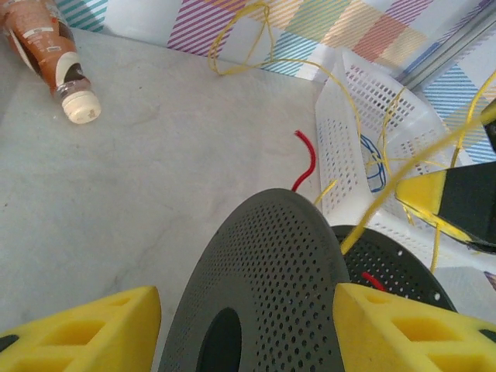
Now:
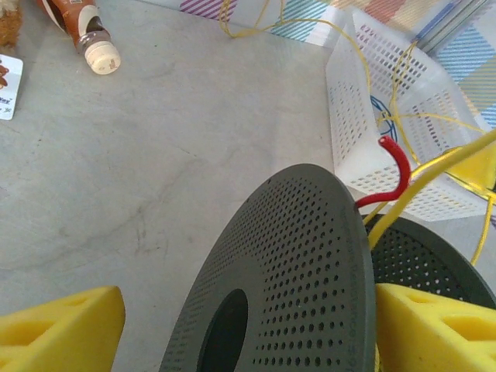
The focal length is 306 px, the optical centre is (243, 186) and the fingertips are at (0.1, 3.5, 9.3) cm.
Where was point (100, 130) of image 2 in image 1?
[75, 188]
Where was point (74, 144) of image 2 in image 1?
[45, 207]
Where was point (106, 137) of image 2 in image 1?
[82, 196]
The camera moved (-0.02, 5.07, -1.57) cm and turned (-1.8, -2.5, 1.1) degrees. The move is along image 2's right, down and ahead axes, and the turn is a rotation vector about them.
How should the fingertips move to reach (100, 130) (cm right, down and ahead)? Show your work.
Same point in image 1: (75, 188)
Lens distortion: small
With the camera's turn undone = (75, 188) rotated by (1.8, 2.5, -1.1) degrees = (92, 181)
Disparity in y = 181 - 130 = 51 px
Pixels from centre = 181 - 186 = -5 px
Depth = (focal length · move down - pixels from centre · move ahead) / disparity = (306 · 5.07 - (-5) · (-1.57)) / 51 = (1551.42 - 7.85) / 51 = 1543.57 / 51 = 30.3 cm
Right of the camera ≈ -14.3 cm
Down from the camera ≈ -5.6 cm
From the fingertips = (right, down, depth) - fingertips = (-14.3, -5.6, 30.3) - (0.1, 3.5, 9.3) = (-14.4, -9.1, 21.0) cm
Between the fingers? no
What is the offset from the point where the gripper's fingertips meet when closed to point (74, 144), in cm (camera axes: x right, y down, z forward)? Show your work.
Same point in image 1: (45, 207)
Lens distortion: small
With the camera's turn undone = (45, 207) rotated by (1.8, 2.5, -1.1) degrees = (64, 200)
Disparity in y = 200 - 144 = 56 px
Pixels from centre = 200 - 186 = 14 px
Depth = (focal length · move down - pixels from centre · move ahead) / disparity = (306 · 5.07 - 14 · (-1.57)) / 56 = (1551.42 - (-21.98)) / 56 = 1573.4 / 56 = 28.1 cm
Right of the camera ≈ -15.8 cm
Down from the camera ≈ -3.9 cm
From the fingertips = (right, down, depth) - fingertips = (-15.8, -3.9, 28.1) - (0.1, 3.5, 9.3) = (-15.9, -7.4, 18.8) cm
Between the fingers? no
